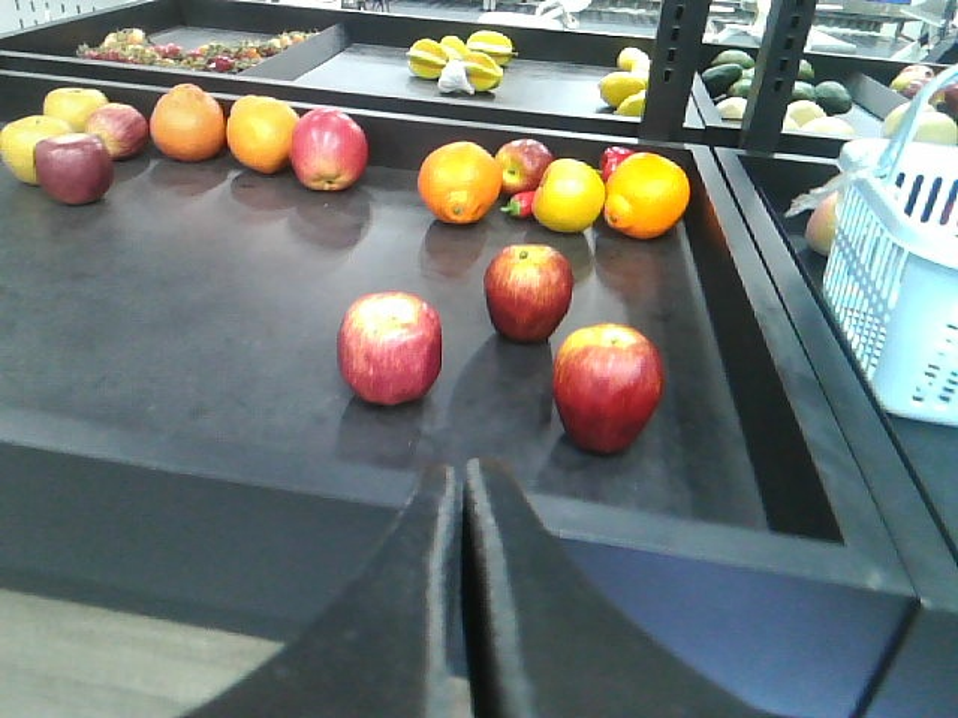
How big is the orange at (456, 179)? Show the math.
Real size ≈ 9.2 cm
Endpoints: (430, 152), (487, 210)
Size in the image = √((487 - 430)² + (210 - 152)²) = 81 px
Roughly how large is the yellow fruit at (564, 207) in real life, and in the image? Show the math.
Real size ≈ 8.1 cm
Endpoints: (553, 230), (586, 165)
Size in the image = √((586 - 553)² + (230 - 165)²) = 73 px
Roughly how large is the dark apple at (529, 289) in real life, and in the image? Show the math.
Real size ≈ 8.2 cm
Endpoints: (529, 244), (529, 341)
Size in the image = 341 - 244 = 97 px
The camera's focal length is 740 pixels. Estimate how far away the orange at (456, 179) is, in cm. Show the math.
Distance from the camera = focal length · real size / size in the image = 740 · 9.2 / 81 = 84.0 cm
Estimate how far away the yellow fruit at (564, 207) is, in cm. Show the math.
Distance from the camera = focal length · real size / size in the image = 740 · 8.1 / 73 = 82.1 cm
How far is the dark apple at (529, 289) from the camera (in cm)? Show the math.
Distance from the camera = focal length · real size / size in the image = 740 · 8.2 / 97 = 62.6 cm
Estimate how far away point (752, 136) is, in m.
0.970
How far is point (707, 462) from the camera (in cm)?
51.7
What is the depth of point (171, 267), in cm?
72.7
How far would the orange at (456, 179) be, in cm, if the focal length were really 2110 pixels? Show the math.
Distance from the camera = focal length · real size / size in the image = 2110 · 9.2 / 81 = 239.7 cm
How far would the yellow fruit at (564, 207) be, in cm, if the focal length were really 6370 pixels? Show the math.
Distance from the camera = focal length · real size / size in the image = 6370 · 8.1 / 73 = 706.8 cm
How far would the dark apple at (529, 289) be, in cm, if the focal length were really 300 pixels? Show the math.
Distance from the camera = focal length · real size / size in the image = 300 · 8.2 / 97 = 25.4 cm
